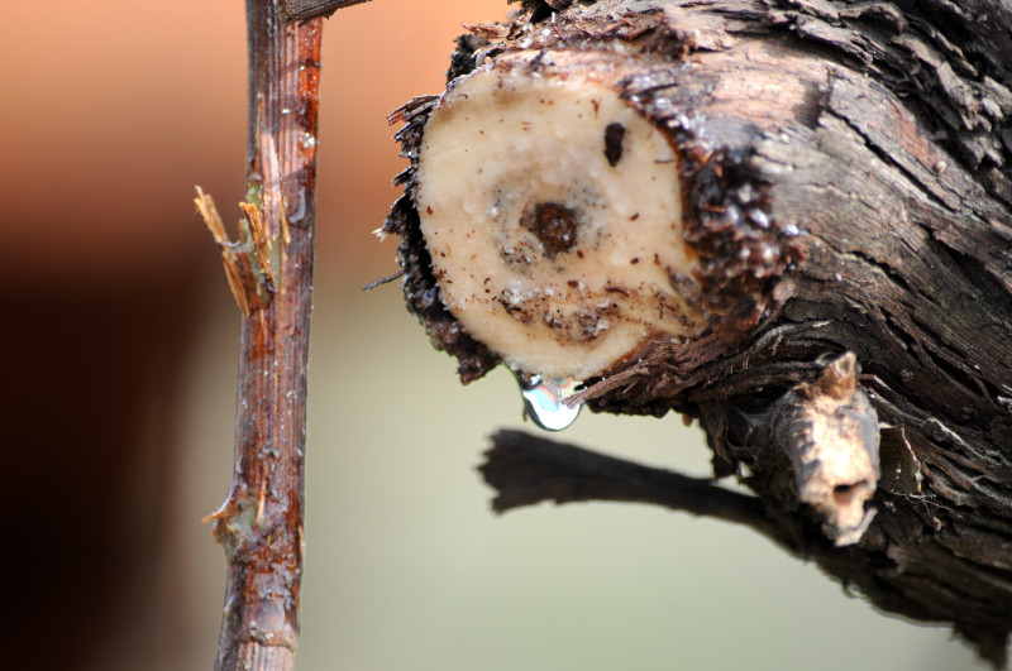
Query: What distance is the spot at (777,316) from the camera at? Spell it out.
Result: four inches
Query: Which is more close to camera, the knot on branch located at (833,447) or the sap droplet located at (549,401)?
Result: the knot on branch
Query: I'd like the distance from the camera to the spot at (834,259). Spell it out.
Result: four inches
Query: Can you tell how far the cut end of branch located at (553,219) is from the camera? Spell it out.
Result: four inches
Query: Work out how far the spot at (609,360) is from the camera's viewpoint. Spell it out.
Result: four inches
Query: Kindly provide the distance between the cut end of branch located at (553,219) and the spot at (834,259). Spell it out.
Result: one inch
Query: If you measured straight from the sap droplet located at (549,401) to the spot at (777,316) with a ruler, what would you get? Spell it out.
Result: one inch
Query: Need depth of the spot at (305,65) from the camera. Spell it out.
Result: five inches
